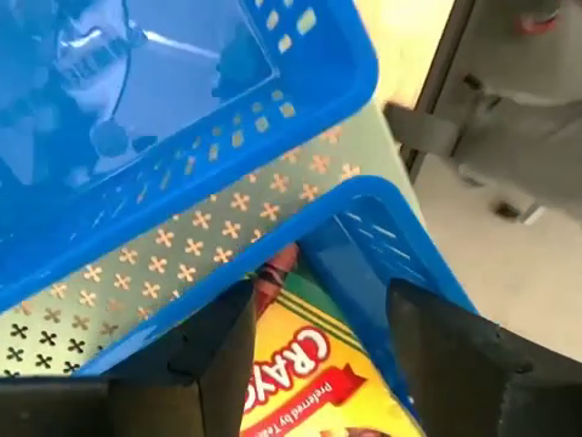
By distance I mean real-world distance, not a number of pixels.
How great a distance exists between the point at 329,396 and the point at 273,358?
2.0cm

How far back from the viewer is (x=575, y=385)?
46 millimetres

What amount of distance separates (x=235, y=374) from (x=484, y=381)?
1.83 inches

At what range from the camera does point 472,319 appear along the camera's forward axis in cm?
7.9

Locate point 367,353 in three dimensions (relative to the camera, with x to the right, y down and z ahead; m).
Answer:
(0.024, 0.042, 0.121)

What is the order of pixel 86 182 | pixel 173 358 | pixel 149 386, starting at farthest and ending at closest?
pixel 86 182
pixel 173 358
pixel 149 386

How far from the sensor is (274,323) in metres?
0.122

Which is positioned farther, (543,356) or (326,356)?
(326,356)

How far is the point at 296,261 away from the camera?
12.5 cm

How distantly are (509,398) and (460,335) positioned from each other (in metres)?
0.015

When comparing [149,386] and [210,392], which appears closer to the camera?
[149,386]

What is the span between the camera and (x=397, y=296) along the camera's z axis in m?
0.098

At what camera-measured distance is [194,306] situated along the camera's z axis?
8.8cm

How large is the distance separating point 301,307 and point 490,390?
0.067 meters

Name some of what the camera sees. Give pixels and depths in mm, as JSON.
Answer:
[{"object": "yellow crayon pack", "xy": [302, 358], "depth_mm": 120}]

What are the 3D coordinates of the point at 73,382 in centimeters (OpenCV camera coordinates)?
(-2.0, 1.5, 3.5)

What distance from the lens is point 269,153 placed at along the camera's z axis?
79mm

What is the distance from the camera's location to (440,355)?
0.077 meters
